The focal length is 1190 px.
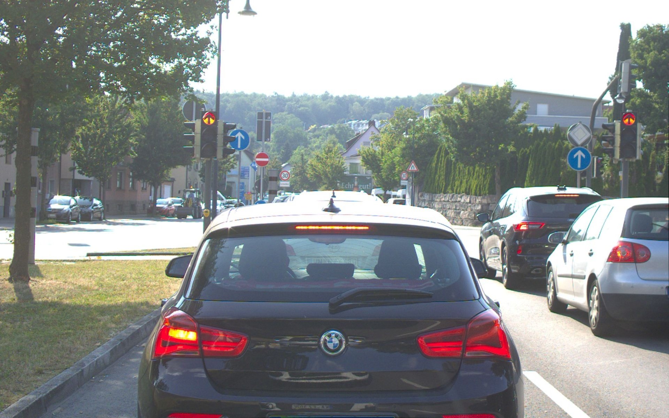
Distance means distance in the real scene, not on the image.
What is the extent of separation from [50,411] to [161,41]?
877 centimetres

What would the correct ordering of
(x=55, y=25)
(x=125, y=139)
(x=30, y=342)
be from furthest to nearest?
1. (x=125, y=139)
2. (x=55, y=25)
3. (x=30, y=342)

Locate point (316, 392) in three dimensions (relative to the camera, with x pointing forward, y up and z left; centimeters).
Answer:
(486, -76, 6)

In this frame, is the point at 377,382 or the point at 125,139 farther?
the point at 125,139

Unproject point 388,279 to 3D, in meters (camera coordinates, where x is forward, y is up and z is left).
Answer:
(5.48, -0.34, -0.26)

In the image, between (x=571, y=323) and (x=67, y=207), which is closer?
(x=571, y=323)

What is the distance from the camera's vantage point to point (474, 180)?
235ft

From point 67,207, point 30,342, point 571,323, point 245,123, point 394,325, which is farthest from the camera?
point 67,207

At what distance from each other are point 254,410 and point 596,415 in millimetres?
4047

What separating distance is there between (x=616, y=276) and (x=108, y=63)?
7.70 m

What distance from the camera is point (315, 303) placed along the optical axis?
4994 mm

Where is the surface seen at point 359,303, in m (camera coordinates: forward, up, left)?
(4.96, -0.41, -0.11)

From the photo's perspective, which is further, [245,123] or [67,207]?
[67,207]

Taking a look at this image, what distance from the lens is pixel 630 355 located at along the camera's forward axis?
11.1m

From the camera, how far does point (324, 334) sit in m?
4.86

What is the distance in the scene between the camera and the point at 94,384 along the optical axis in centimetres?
922

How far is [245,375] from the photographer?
15.6 ft

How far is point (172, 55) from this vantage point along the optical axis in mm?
16338

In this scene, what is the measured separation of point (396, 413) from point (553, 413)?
3743 millimetres

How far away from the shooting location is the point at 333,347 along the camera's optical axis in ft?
16.0

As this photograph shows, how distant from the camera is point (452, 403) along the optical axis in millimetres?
4828

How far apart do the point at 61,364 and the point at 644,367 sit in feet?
16.4

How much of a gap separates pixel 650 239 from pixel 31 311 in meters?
6.93
